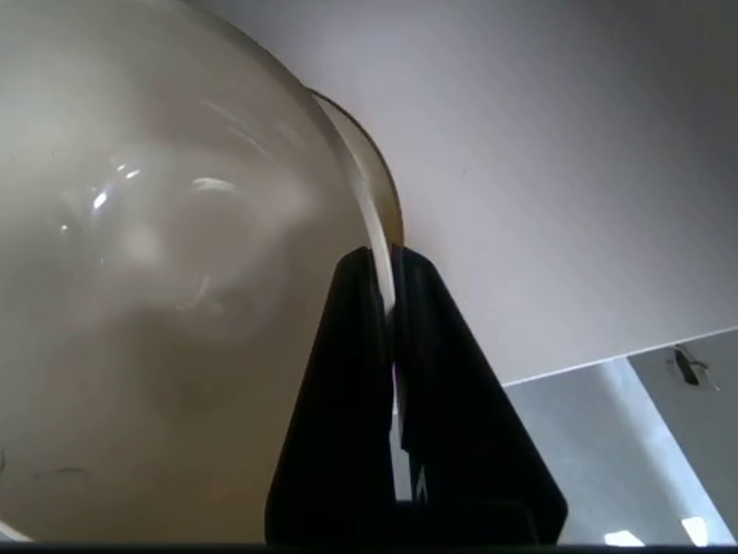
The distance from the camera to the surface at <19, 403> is 6.0in.
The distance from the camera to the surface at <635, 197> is 7.7in.
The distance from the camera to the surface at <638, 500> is 20.3in.
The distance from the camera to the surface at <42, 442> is 5.9in.
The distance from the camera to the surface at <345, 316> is 3.8in.
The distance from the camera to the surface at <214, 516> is 5.7in.
